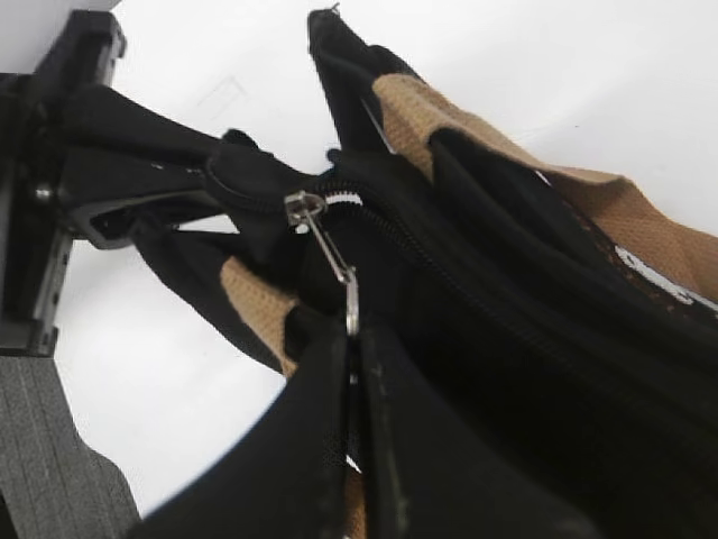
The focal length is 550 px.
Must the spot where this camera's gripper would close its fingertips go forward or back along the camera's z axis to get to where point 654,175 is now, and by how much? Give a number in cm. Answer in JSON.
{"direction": "forward", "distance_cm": 17.3}

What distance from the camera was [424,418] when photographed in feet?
0.263

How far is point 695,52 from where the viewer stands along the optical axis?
0.305 m

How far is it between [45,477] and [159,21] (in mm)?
1235

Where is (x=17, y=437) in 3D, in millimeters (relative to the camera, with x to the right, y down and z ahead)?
(-863, 472, 1392)

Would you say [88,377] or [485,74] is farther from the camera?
[88,377]

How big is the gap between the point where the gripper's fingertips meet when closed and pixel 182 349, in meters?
0.299

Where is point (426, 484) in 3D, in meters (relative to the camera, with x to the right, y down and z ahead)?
(0.008, 0.027, 0.064)

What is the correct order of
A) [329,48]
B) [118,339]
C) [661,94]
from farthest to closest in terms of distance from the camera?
[118,339]
[661,94]
[329,48]

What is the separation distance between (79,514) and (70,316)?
3.438 ft

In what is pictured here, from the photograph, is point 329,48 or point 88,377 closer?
point 329,48

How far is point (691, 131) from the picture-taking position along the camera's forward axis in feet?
0.962

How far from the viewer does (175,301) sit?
15.97 inches

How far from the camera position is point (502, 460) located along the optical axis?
70 mm

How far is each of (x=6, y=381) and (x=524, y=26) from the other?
160.4cm

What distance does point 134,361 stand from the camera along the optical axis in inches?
15.93

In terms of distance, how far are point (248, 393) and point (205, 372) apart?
0.039 meters

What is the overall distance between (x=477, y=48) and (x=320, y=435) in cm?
34.0

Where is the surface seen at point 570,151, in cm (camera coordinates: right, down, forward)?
(12.0, -5.6, 31.7)

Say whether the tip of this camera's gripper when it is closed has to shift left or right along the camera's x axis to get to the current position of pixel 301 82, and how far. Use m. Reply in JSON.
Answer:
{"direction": "left", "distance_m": 0.045}

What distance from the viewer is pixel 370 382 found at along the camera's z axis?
0.091 metres

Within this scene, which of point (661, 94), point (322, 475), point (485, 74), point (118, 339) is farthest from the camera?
point (118, 339)

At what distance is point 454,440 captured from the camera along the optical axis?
0.074 metres

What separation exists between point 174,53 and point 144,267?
0.200 metres

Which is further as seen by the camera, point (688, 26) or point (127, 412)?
point (127, 412)

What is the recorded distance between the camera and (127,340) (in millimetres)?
413

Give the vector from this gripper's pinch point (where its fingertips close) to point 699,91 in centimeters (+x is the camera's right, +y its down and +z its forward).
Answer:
(18.3, -11.0, 17.7)
